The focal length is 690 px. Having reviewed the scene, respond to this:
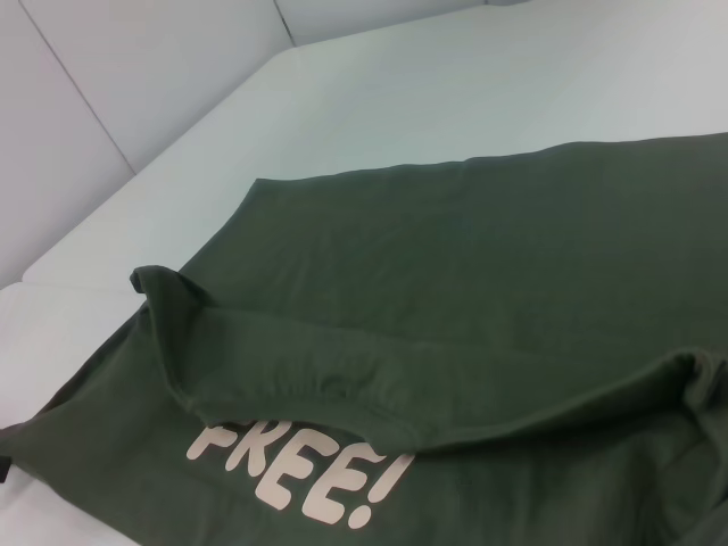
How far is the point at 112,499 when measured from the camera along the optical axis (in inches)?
18.00

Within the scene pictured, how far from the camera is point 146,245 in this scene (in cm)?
78.2

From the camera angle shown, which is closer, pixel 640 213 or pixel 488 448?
pixel 488 448

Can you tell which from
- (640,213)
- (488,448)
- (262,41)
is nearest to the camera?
(488,448)

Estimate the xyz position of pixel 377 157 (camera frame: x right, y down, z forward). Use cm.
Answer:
(0.7, -12.4, 72.0)

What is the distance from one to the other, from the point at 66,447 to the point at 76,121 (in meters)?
0.550

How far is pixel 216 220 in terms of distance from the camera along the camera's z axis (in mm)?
758

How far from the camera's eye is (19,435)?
0.551 m

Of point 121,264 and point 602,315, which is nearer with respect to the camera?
point 602,315

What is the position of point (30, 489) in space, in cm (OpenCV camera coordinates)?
(-24.7, 15.5, 50.5)

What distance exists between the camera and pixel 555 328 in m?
0.421

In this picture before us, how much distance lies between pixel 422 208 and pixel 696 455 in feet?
1.083

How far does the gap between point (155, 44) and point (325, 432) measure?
0.773 metres

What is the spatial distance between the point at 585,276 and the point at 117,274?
1.671 ft

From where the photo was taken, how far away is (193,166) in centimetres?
91.9

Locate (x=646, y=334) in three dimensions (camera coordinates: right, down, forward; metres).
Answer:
(0.155, 0.033, 0.389)

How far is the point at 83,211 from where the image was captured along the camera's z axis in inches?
37.25

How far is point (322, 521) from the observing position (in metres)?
0.373

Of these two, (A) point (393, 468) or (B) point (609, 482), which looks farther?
(A) point (393, 468)

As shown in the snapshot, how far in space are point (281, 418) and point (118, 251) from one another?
0.431 metres

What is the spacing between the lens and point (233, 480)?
0.426 metres

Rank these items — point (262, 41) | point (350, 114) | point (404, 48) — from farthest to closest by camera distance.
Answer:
point (262, 41)
point (404, 48)
point (350, 114)

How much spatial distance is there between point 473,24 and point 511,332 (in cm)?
62.1
